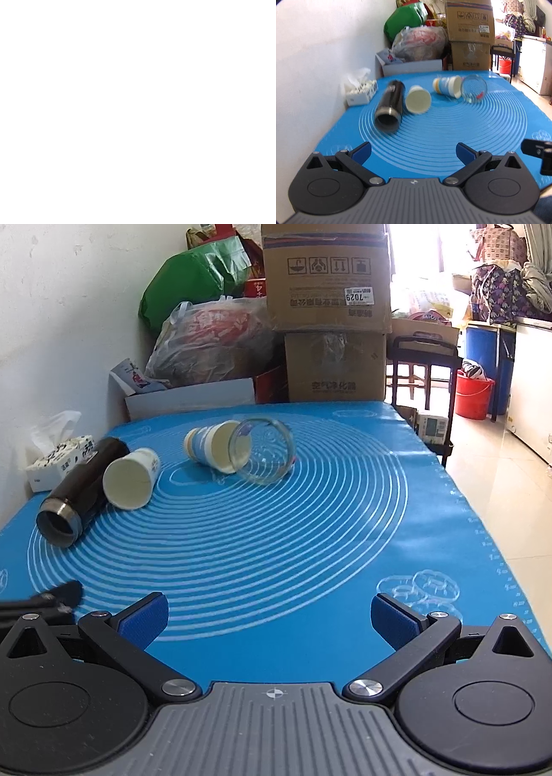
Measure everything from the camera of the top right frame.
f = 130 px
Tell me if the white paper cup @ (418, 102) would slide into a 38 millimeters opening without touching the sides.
No.
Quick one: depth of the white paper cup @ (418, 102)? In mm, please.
339 millimeters.
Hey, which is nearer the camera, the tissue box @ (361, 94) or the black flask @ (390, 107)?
The black flask.
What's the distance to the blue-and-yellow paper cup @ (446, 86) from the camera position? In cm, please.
38.3 centimeters.
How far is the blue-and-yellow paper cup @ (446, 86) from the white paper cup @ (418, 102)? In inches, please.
4.4 inches.
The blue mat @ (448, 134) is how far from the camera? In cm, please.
26.6 centimeters.
